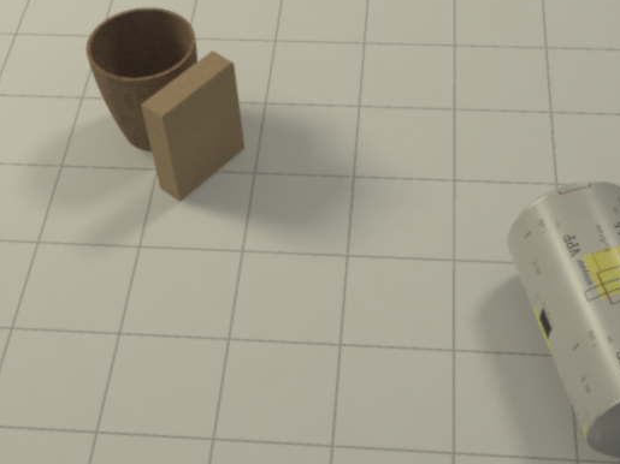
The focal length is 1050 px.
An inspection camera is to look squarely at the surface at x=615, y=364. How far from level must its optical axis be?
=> approx. 54 deg
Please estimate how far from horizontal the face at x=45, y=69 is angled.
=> approx. 0 deg
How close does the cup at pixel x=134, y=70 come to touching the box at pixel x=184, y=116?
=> approx. 0.3 inches
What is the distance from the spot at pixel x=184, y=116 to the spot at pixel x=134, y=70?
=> approx. 3.5 inches
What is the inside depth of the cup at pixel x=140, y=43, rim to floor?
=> approx. 2.4 inches
